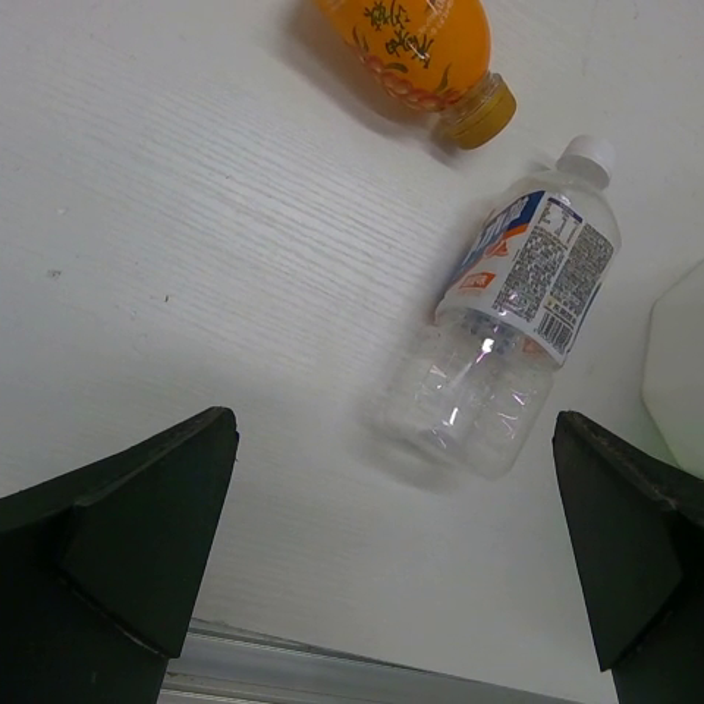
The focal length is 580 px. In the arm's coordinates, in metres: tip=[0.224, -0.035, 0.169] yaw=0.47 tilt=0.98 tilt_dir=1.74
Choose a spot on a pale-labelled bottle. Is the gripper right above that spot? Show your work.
Pale-labelled bottle: at (508, 338)
Spot straight below the gripper: (278, 397)
Error right in the picture ≈ 0.097 m
Error up in the picture ≈ 0.030 m
Picture right, in the arm's axes = (cos(yaw), sin(yaw)) = (cos(0.47), sin(0.47)) = (0.892, 0.453)
Picture up, in the arm's axes = (-sin(yaw), cos(yaw)) = (-0.453, 0.892)
Move = error right × picture right + error up × picture up = 0.097 × (0.892, 0.453) + 0.030 × (-0.453, 0.892) = (0.073, 0.071) m
Target = tip + move = (0.224, -0.035) + (0.073, 0.071) = (0.297, 0.036) m
Length of the move = √(0.073² + 0.071²) = 0.102 m
Lined up (within 0.02 m)? 0.102 ≥ 0.02, so no
